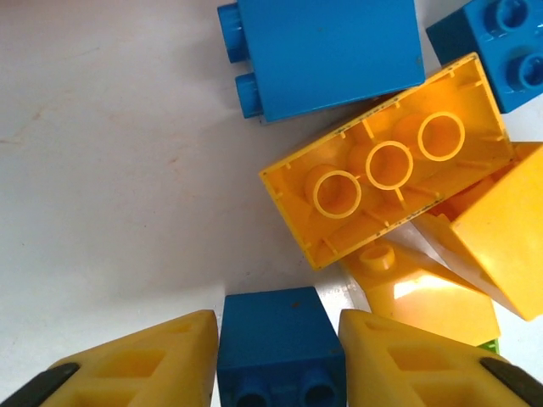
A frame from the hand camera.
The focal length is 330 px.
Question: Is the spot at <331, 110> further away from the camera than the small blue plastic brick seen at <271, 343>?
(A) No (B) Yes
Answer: (B) Yes

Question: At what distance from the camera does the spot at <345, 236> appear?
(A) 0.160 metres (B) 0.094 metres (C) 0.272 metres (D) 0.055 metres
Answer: (B) 0.094 metres

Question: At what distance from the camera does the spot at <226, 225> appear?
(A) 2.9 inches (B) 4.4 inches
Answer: (B) 4.4 inches

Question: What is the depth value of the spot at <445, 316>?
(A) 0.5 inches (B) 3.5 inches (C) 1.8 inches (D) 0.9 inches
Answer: (B) 3.5 inches

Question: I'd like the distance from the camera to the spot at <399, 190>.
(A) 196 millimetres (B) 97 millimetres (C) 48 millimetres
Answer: (B) 97 millimetres

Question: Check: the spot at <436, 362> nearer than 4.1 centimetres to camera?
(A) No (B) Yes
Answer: (A) No

